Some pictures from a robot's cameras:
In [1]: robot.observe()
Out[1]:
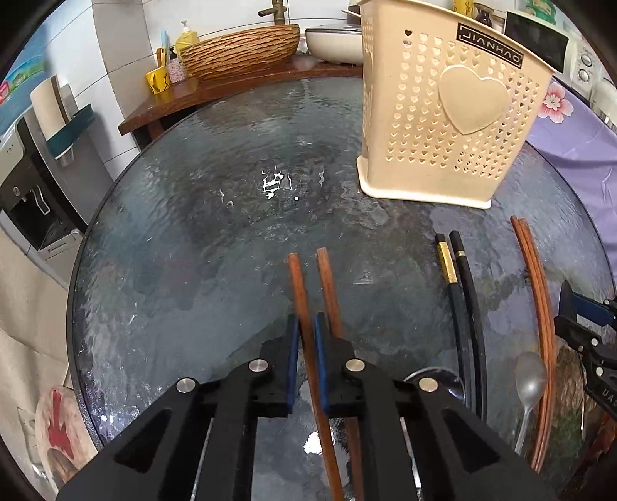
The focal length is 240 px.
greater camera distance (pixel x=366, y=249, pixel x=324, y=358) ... Pixel x=366, y=249.
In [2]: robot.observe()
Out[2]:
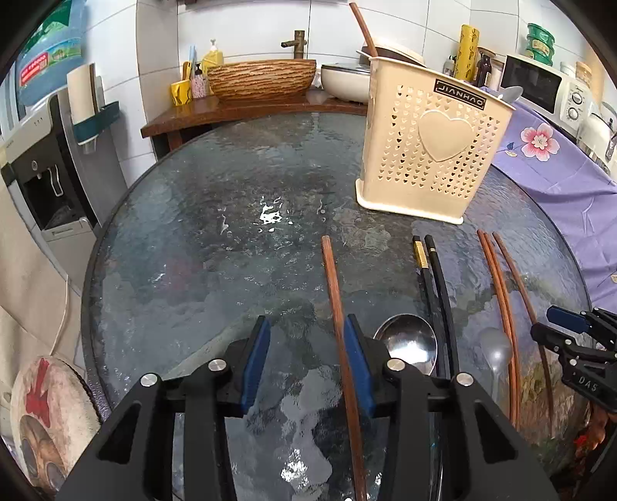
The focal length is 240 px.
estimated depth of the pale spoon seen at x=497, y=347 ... 14.0 cm.
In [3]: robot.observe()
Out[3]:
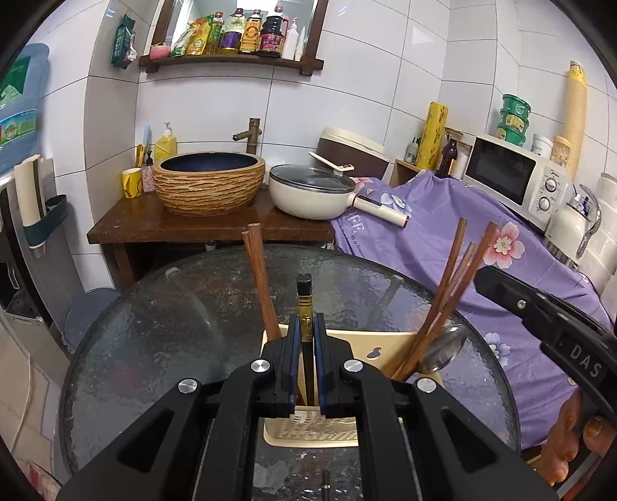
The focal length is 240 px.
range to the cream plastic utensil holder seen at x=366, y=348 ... 20.2 cm.
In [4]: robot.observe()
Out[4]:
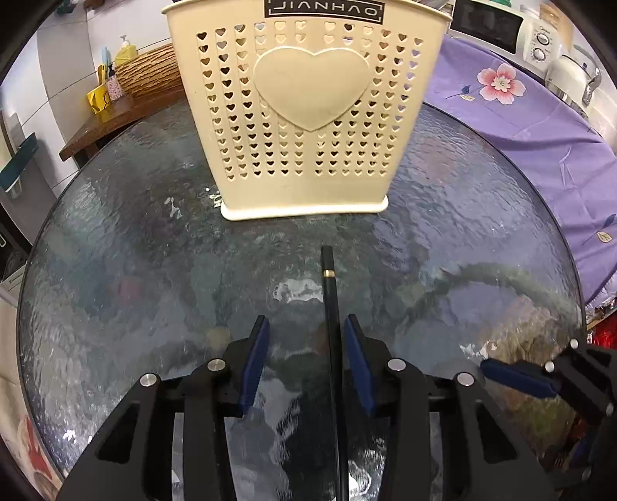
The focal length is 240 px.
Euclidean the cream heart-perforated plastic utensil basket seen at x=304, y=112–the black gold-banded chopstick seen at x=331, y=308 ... 11.2 cm.
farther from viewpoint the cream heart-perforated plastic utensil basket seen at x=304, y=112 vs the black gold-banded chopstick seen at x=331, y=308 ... The black gold-banded chopstick.
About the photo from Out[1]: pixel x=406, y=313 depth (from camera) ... 13.3 cm.
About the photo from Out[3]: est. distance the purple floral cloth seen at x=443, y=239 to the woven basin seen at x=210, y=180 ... 76.7 cm.
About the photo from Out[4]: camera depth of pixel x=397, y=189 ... 20.3 cm.
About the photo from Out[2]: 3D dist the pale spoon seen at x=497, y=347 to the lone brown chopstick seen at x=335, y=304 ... 14.6 cm.
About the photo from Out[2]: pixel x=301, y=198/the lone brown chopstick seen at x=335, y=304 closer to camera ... The lone brown chopstick seen at x=335, y=304.
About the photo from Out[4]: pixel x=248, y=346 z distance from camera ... 9.3 cm.
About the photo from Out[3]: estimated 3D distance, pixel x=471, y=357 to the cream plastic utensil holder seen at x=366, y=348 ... 33.3 cm.
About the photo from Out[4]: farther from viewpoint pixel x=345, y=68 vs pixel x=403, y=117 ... Pixel x=403, y=117.
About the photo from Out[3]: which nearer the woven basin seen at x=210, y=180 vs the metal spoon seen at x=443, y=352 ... The metal spoon.
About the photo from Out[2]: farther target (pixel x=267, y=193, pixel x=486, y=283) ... Pixel x=267, y=193.
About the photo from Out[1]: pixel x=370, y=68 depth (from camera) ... 10.8 cm.
